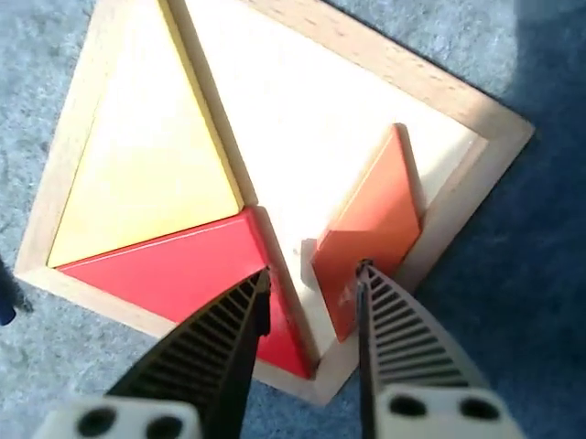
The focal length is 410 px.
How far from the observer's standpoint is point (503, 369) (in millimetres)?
156

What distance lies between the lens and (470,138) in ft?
0.40

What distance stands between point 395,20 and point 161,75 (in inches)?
2.60

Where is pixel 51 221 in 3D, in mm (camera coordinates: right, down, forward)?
(-77, 1, 133)

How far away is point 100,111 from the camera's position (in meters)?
0.12

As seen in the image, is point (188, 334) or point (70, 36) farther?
point (70, 36)

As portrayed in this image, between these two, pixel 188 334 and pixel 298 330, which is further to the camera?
pixel 298 330

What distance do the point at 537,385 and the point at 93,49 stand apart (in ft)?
0.62

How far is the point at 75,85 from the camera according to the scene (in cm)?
11.7

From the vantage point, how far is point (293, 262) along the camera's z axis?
0.14 meters

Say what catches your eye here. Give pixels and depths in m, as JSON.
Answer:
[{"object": "square wooden tray", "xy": [499, 137], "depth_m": 0.116}, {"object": "orange parallelogram", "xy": [371, 230], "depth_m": 0.130}]

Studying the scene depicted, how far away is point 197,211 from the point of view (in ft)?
0.42

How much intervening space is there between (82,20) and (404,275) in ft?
0.40

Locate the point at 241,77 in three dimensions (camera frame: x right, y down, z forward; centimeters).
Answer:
(-1.5, -4.1, 12.0)

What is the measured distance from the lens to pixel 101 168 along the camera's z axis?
0.410 feet

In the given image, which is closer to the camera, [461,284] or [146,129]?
[146,129]

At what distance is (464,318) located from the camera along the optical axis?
14.8 centimetres
